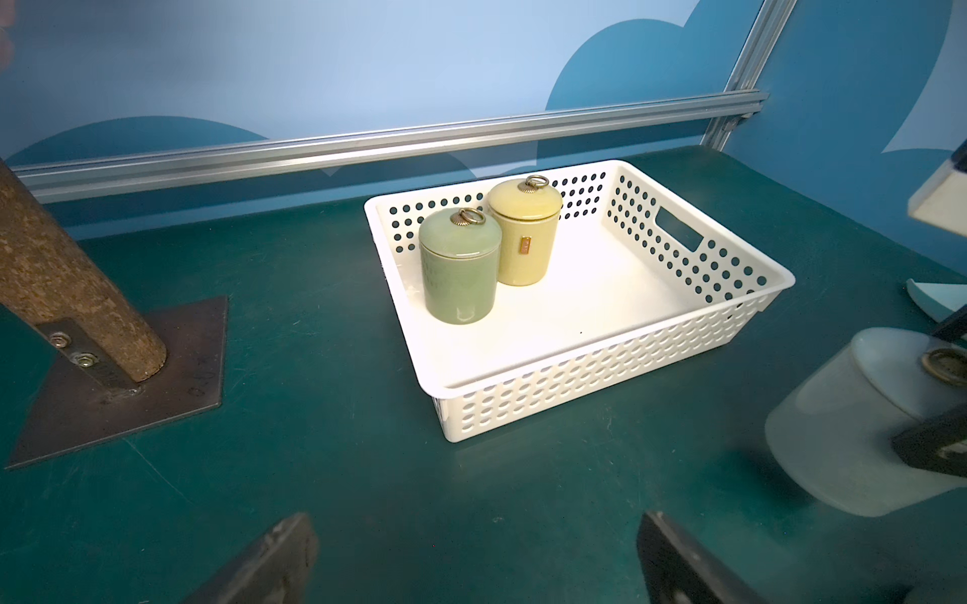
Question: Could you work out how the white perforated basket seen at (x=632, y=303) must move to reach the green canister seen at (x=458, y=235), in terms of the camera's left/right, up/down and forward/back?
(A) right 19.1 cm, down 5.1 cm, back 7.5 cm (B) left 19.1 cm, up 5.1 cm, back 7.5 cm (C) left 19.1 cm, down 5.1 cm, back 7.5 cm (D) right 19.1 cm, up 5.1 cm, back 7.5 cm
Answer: (B) left 19.1 cm, up 5.1 cm, back 7.5 cm

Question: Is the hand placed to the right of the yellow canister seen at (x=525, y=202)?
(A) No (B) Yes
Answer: (A) No

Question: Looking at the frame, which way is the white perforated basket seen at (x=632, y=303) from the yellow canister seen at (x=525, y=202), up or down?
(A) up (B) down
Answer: (B) down

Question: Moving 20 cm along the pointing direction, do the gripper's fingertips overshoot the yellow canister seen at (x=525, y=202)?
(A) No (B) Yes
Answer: (A) No

